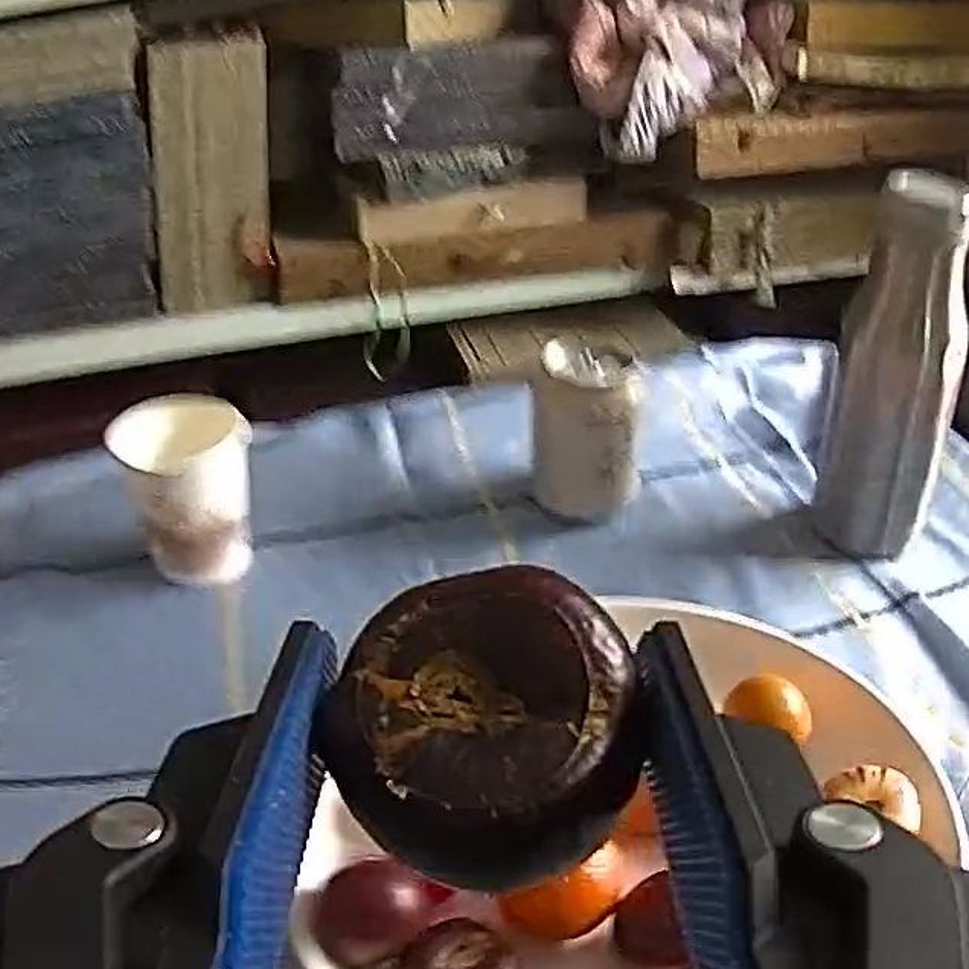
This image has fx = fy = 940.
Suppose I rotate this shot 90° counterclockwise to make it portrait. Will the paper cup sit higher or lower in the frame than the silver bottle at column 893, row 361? lower
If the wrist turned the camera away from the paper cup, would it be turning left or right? right
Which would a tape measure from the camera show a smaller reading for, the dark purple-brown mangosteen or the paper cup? the dark purple-brown mangosteen
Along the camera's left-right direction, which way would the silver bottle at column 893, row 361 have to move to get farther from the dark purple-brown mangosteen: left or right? right
